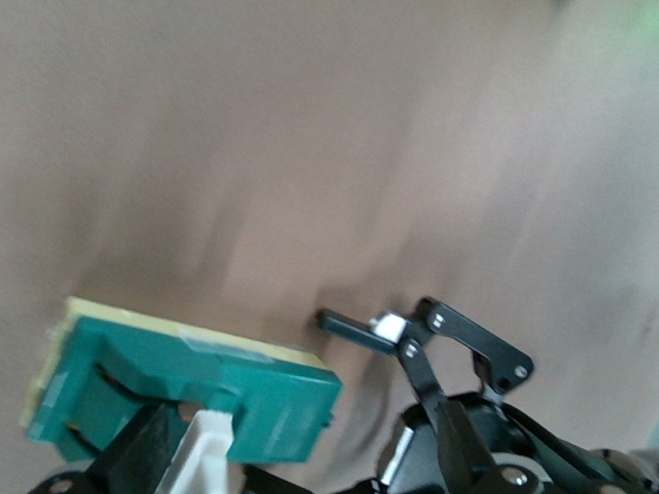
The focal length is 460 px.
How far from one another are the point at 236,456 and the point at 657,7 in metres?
0.396

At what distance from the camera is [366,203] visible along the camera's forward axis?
228 mm

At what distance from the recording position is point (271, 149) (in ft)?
0.632

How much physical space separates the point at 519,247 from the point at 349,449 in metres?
0.173

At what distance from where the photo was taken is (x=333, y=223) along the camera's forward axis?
220mm

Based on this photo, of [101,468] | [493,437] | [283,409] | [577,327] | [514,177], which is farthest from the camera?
[577,327]

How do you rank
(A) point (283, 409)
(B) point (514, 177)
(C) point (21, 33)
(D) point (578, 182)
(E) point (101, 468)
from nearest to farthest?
(E) point (101, 468) < (C) point (21, 33) < (A) point (283, 409) < (B) point (514, 177) < (D) point (578, 182)

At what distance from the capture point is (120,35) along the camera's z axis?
0.152 m

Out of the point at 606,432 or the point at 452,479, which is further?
the point at 606,432

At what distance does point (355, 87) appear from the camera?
0.675ft

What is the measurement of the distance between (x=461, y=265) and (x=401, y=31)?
0.141 metres

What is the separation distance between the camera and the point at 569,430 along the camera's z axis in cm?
43.9

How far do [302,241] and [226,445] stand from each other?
0.319 ft

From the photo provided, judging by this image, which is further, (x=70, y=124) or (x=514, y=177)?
(x=514, y=177)

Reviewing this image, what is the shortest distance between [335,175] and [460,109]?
8.5cm

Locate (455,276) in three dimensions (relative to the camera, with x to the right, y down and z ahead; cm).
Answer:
(7.8, 1.8, 28.1)

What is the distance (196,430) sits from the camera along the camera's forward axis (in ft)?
0.462

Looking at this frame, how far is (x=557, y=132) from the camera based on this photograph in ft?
0.969

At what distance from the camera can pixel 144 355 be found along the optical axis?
0.498ft

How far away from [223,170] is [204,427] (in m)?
0.097

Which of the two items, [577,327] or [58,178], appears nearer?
[58,178]

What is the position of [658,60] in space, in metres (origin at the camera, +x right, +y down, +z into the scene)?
(0.250, -0.141, 0.339)

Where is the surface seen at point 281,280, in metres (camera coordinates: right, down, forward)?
(-0.022, 0.015, 0.214)
